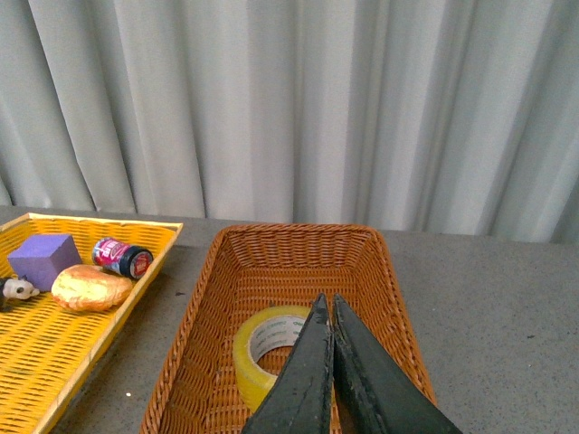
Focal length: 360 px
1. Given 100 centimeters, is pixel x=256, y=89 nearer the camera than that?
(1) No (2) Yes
(2) Yes
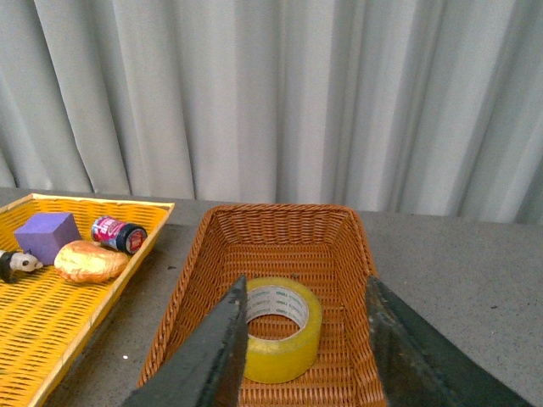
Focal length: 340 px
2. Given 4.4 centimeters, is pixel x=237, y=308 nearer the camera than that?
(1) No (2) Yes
(1) No
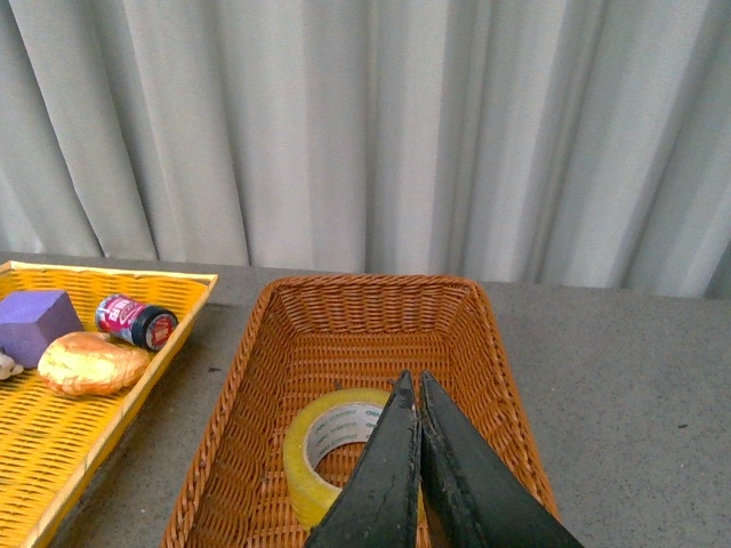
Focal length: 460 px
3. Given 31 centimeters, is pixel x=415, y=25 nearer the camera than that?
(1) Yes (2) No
(2) No
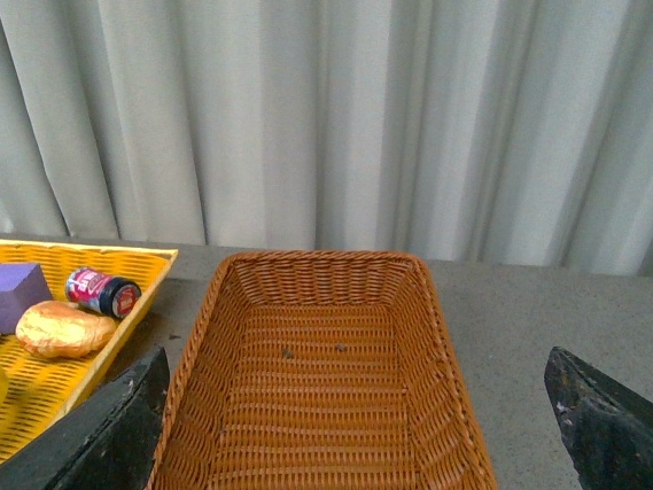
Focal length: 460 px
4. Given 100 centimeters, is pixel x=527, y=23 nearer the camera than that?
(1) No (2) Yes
(2) Yes
